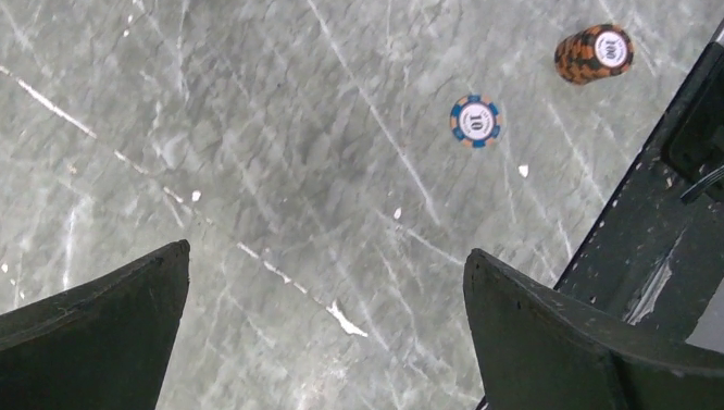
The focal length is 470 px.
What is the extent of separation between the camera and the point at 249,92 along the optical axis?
329mm

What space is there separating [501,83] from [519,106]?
0.022 m

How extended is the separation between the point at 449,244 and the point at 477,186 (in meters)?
0.049

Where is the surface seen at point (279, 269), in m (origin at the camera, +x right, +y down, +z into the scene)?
(-0.058, 0.045, 0.327)

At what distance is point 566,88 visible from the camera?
0.379 m

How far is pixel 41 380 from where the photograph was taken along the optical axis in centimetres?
7.5

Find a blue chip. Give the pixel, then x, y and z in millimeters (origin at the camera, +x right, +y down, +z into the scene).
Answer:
(475, 121), at (86, -63, 358)

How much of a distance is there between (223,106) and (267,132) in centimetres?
3.6

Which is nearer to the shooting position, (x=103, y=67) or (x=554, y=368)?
(x=554, y=368)

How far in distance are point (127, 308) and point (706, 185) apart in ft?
1.410

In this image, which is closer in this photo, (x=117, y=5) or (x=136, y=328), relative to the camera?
(x=136, y=328)

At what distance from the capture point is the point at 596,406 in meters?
0.073

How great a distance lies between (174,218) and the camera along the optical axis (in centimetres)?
31.4

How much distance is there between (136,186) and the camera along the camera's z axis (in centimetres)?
31.0

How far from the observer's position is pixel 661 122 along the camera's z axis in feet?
1.299

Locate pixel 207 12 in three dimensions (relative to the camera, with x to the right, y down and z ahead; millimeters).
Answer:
(-110, -136, 325)

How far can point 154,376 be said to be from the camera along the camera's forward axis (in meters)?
0.121

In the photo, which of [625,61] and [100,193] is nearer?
[100,193]
